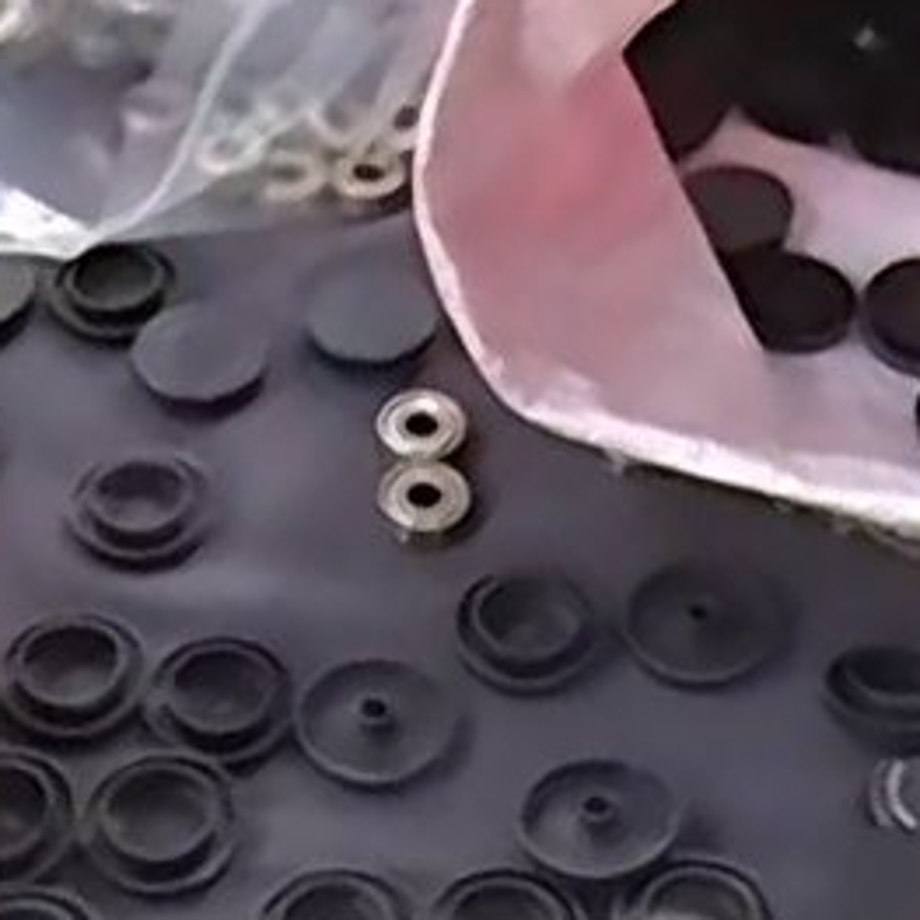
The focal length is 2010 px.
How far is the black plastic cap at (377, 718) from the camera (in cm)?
44.5
